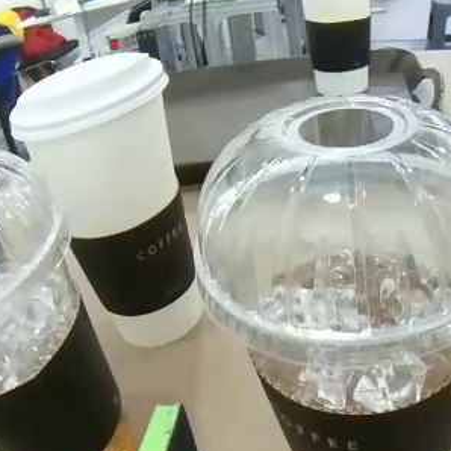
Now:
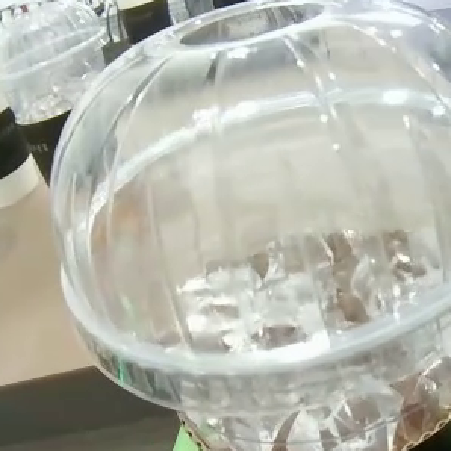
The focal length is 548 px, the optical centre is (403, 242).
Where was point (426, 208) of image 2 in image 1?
moved
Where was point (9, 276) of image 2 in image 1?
out of view
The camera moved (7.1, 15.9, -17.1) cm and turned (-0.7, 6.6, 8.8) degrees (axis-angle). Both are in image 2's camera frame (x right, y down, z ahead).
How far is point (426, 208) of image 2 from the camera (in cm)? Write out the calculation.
Same point in image 1: it moved, so can't triangulate
Depth ≈ 8.1 cm
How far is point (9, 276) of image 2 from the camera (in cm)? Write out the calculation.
Same point in image 1: out of view, so can't triangulate
Depth ≈ 35.1 cm
